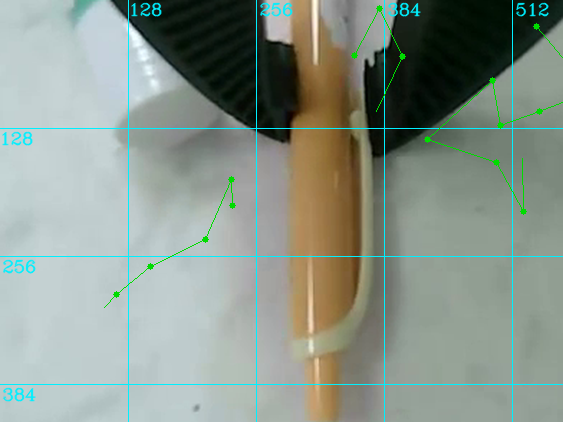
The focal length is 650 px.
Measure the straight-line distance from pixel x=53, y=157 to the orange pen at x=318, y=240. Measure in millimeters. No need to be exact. 59
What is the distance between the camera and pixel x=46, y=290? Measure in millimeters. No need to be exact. 129
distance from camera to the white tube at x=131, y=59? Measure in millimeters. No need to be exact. 123
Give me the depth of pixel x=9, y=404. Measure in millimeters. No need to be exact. 124
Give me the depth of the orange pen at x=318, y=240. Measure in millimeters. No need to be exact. 120
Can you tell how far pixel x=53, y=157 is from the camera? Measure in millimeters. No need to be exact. 137
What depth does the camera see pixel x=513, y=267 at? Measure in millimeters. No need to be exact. 117
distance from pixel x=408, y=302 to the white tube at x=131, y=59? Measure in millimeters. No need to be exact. 69
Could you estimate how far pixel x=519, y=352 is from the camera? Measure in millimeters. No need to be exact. 113
